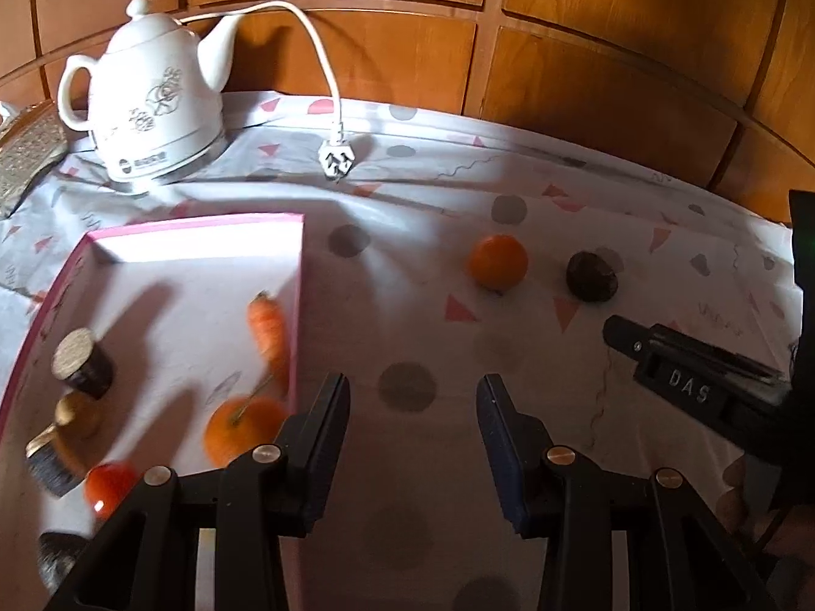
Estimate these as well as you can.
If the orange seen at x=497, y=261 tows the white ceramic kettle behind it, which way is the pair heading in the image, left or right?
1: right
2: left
1
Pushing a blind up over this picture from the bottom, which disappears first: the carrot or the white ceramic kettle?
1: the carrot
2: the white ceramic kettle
1
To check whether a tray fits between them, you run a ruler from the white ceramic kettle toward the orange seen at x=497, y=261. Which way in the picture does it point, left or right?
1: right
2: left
1
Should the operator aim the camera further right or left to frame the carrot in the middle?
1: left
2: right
1
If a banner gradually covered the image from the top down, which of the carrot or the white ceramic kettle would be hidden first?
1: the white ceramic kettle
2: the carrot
1
